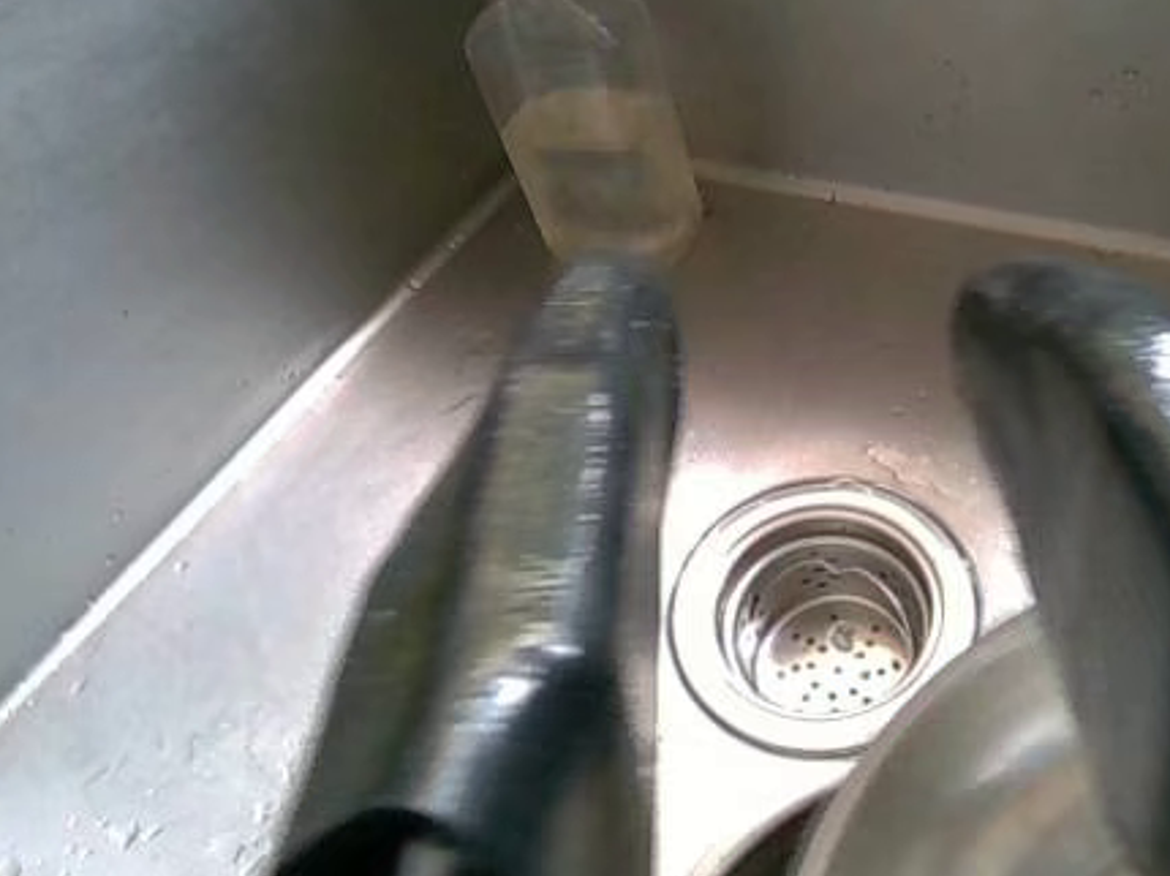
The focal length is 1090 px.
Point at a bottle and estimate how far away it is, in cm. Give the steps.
Position in the image: (575, 121)
Opposite edges: (492, 116), (663, 60)
Size in pixels = √((663 − 492)² + (116 − 60)²) = 180 px
Physical size ≈ 8.1 cm
Distance = focal length × physical size ÷ size in pixels = 1090 × 8.1 ÷ 180 = 49.0 cm
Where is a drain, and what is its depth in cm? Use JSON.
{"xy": [823, 610], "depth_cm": 39.7}
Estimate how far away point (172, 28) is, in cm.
40.9
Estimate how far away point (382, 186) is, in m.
0.512
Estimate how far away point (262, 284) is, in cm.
46.8
